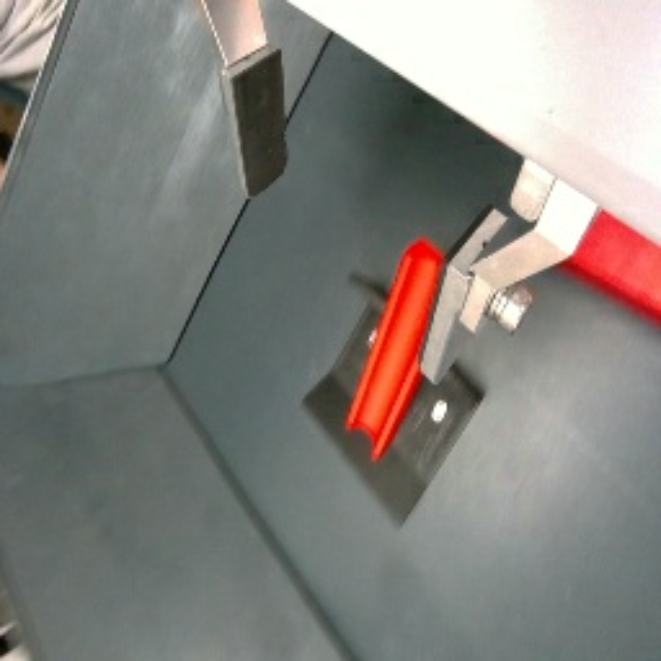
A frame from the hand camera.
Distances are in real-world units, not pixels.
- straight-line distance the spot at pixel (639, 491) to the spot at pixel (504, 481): 91 mm
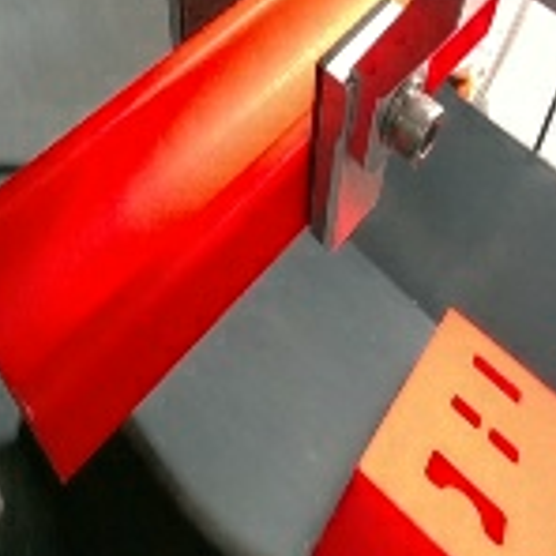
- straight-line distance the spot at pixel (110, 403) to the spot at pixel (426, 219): 508 mm
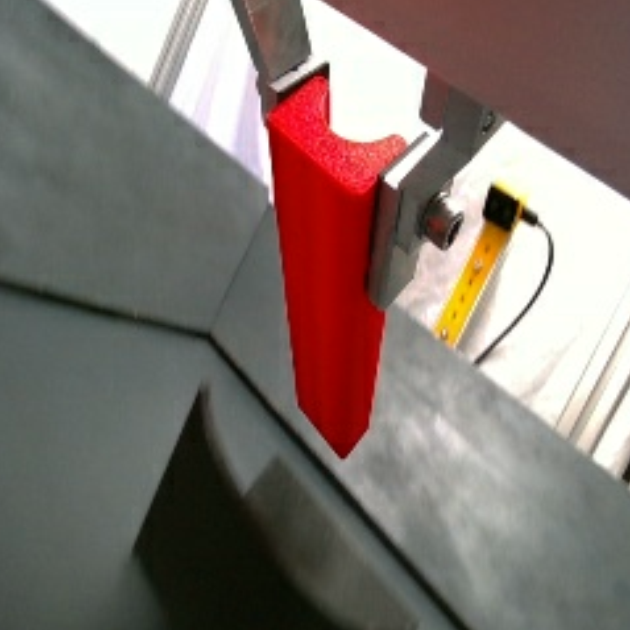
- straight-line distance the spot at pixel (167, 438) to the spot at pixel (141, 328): 148 mm
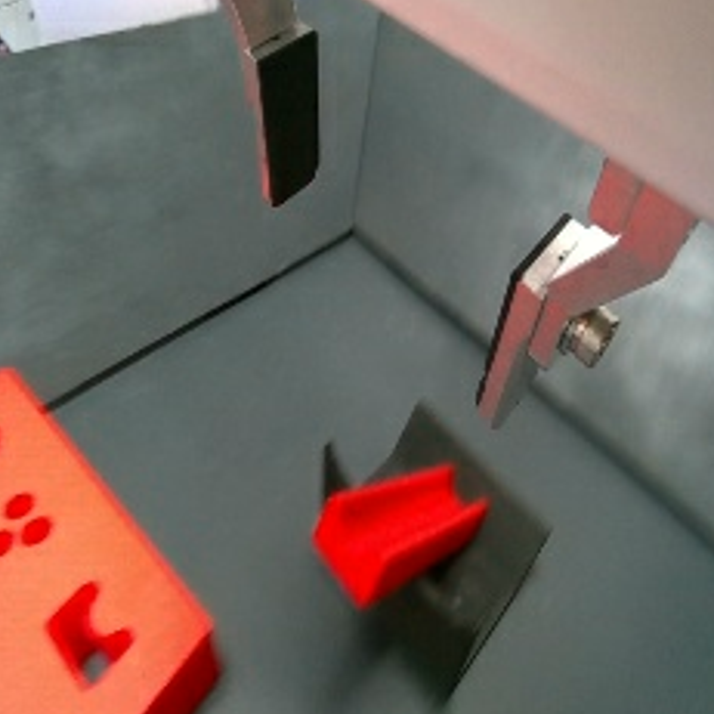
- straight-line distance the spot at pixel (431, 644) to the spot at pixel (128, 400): 287 mm
